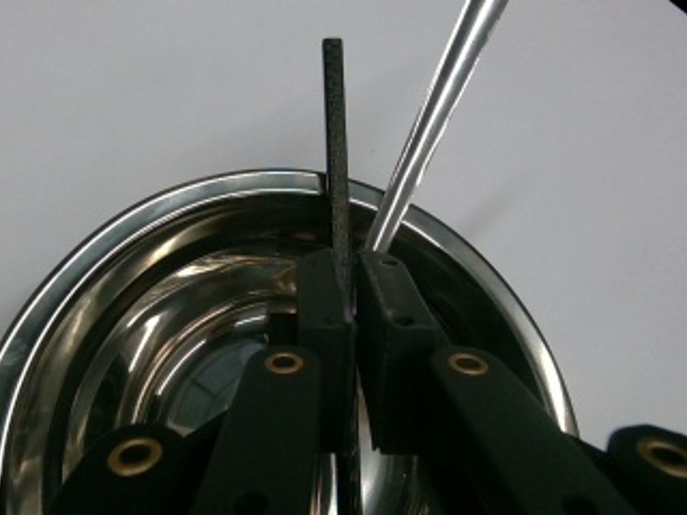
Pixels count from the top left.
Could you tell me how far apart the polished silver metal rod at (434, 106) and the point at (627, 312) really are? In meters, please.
0.147 m
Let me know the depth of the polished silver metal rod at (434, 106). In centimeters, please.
12.8 cm
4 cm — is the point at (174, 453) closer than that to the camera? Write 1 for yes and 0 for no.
0
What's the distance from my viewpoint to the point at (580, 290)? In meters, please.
0.211 m
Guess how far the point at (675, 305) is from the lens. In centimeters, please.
22.4 cm
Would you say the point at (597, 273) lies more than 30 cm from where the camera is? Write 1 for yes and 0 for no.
0
